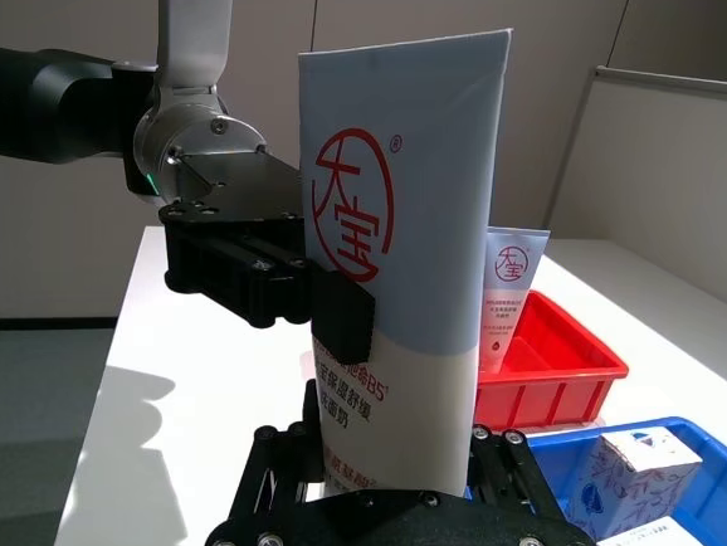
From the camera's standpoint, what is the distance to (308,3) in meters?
1.198

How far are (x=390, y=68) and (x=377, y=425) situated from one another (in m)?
0.085

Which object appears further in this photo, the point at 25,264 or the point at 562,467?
the point at 25,264

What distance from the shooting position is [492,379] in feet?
1.514

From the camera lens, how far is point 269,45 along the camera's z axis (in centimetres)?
123.3

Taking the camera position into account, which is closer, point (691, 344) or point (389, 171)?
point (389, 171)

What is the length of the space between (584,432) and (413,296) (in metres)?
0.368

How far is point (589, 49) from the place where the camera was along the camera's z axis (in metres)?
1.305

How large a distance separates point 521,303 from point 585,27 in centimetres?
108.7

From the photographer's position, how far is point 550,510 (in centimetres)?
12.3

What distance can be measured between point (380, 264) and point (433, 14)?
1305mm

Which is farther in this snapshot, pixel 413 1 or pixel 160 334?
pixel 413 1

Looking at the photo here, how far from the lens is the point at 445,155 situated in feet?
0.310

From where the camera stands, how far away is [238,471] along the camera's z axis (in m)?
0.408

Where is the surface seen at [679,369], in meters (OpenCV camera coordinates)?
(0.419, 0.128, 0.656)

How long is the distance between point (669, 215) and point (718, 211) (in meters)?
0.099

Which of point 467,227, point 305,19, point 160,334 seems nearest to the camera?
point 467,227

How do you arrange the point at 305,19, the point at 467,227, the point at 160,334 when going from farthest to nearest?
the point at 305,19 → the point at 160,334 → the point at 467,227

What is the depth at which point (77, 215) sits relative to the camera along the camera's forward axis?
4.376 feet

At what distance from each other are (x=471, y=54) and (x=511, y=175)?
4.599 ft

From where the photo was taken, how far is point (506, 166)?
1.393 meters

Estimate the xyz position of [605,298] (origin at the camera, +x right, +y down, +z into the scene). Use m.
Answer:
(0.396, 0.042, 0.810)

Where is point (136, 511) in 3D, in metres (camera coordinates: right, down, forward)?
(-0.171, 0.179, 0.367)
